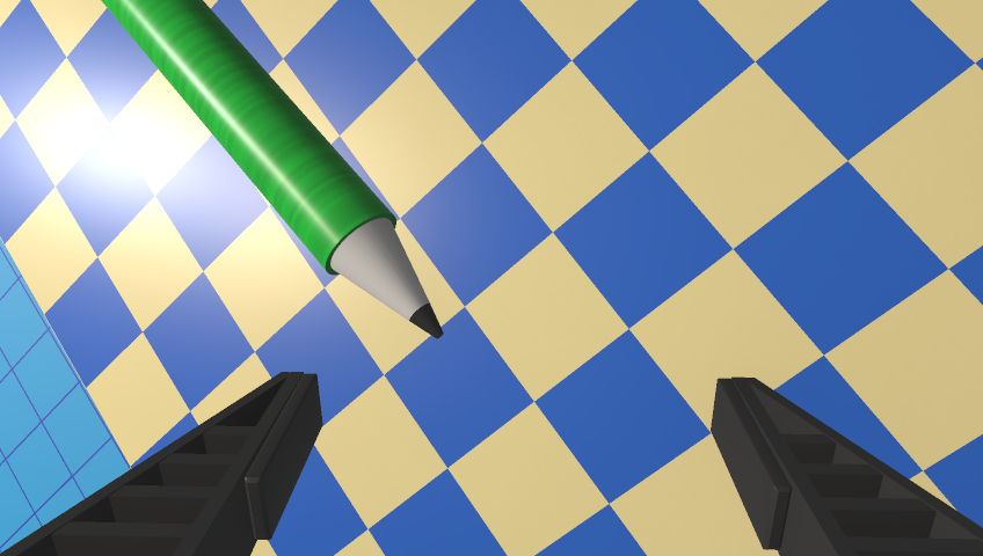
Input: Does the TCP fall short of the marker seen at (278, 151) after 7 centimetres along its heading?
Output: no
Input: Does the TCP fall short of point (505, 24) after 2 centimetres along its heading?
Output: yes
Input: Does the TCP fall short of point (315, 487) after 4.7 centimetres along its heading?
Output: no
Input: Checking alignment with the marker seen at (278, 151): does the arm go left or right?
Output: left
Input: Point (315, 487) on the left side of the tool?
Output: yes
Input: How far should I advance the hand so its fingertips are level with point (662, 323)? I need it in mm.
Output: 13 millimetres
